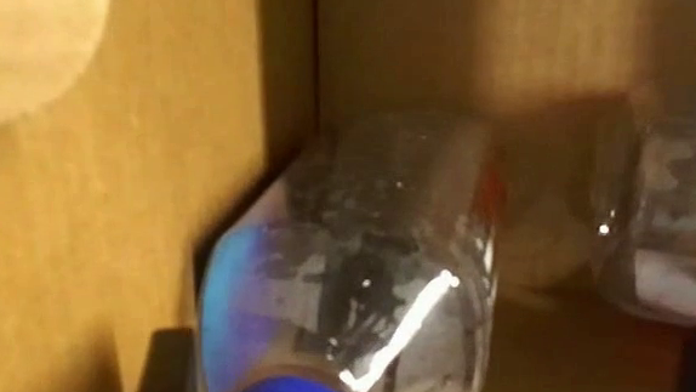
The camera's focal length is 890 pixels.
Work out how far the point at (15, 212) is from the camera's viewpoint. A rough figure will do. 13 cm
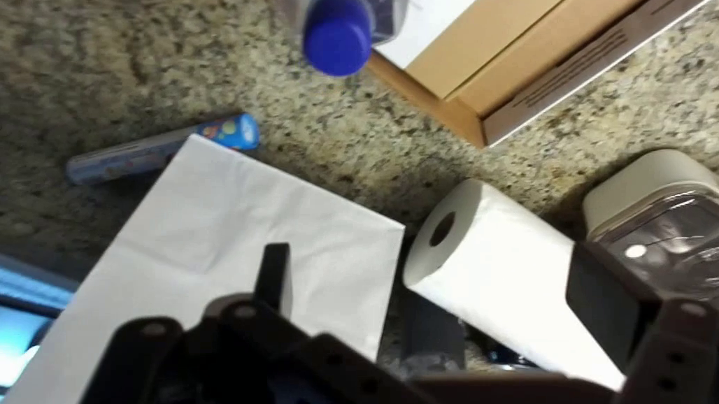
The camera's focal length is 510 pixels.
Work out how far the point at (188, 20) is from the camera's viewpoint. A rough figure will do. 44 cm
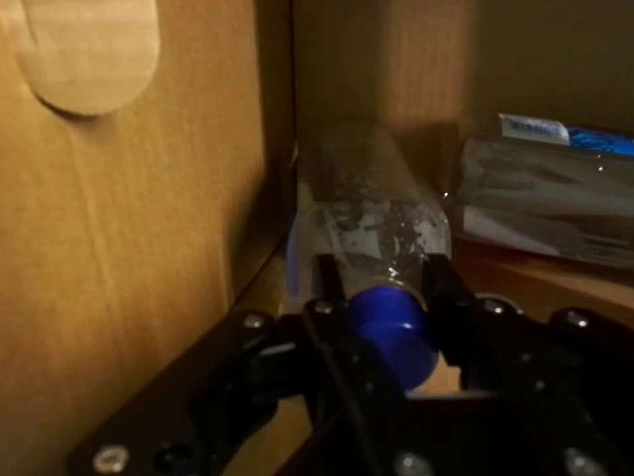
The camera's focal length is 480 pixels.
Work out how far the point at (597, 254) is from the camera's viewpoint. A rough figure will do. 26 cm
